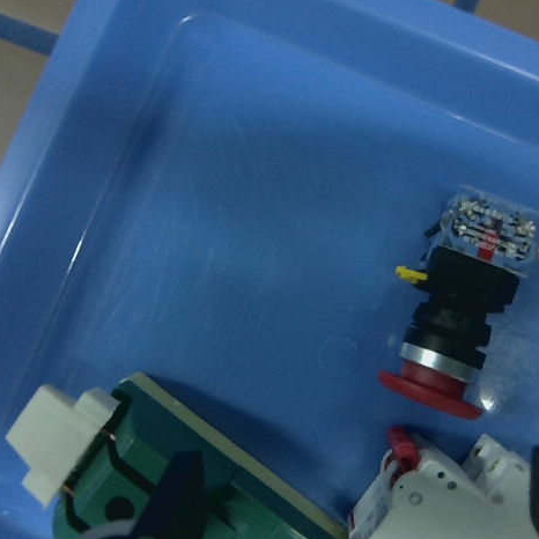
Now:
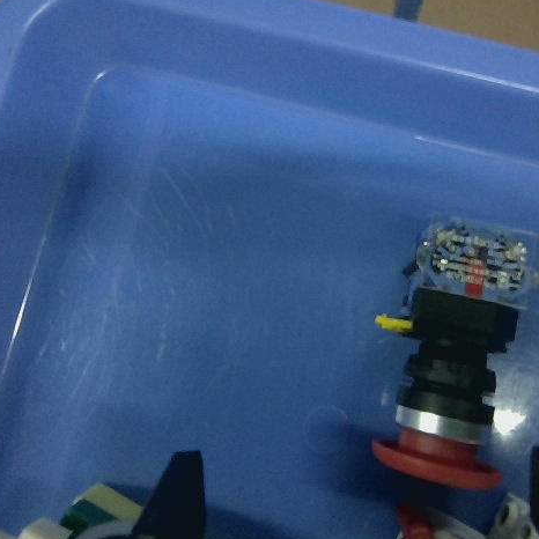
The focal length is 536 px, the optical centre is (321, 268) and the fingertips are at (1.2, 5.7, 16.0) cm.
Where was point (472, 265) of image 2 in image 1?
[487, 234]
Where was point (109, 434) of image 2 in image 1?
[152, 335]
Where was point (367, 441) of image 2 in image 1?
[372, 370]
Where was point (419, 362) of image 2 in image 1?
[428, 309]
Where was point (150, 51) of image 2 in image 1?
[232, 3]
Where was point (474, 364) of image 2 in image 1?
[475, 317]
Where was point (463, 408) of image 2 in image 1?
[459, 351]
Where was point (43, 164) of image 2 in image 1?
[124, 99]
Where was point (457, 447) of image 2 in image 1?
[449, 381]
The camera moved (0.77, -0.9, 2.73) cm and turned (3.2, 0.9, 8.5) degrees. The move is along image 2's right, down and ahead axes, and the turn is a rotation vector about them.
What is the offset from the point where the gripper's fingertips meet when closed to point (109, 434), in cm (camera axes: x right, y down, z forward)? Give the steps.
In image 1: (152, 335)
Lens distortion: small
Without the rotation = (152, 335) rotated by (-3.2, -0.9, -8.5) degrees = (155, 391)
Shift in x = 155 − 109 = 46 px
Pixels from centre = 155 − 321 = -166 px
Depth = (focal length × move right − pixels from centre × move ahead) ÷ shift = (536 × 0.77 − (-166) × 2.73) ÷ 46 = (412.72 − (-453.18)) ÷ 46 = 865.9 ÷ 46 = 18.8 cm
Right of the camera = (x − centre x) × depth ÷ focal length = (109 − 321) × 18.8 ÷ 536 = -7.4 cm
Down from the camera = (y − centre y) × depth ÷ focal length = (434 − 268) × 18.8 ÷ 536 = 5.8 cm
Offset = (right, down, depth) − fingertips = (-7.4, 5.8, 18.8) − (1.2, 5.7, 16.0) = (-8.6, 0.1, 2.8) cm
Would the fingertips close on that exact spot? no
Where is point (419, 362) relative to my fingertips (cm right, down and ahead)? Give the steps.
In image 1: (428, 309)
Lens distortion: small
Without the rotation = (428, 309) rotated by (-3.2, -0.9, -8.5) degrees = (427, 323)
Shift in y = 323 − 362 = -39 px
Pixels from centre = 323 − 268 = 55 px
Depth = (focal length × move down − pixels from centre × move ahead) ÷ shift = (536 × (-0.9) − 55 × 2.73) ÷ (-39) = (-482.4 − 150.15) ÷ (-39) = -632.55 ÷ (-39) = 16.2 cm
Right of the camera = (x − centre x) × depth ÷ focal length = (419 − 321) × 16.2 ÷ 536 = 3.0 cm
Down from the camera = (y − centre y) × depth ÷ focal length = (362 − 268) × 16.2 ÷ 536 = 2.8 cm
Offset = (right, down, depth) − fingertips = (3.0, 2.8, 16.2) − (1.2, 5.7, 16.0) = (1.8, -2.9, 0.2) cm
Would the fingertips close on that exact spot? no
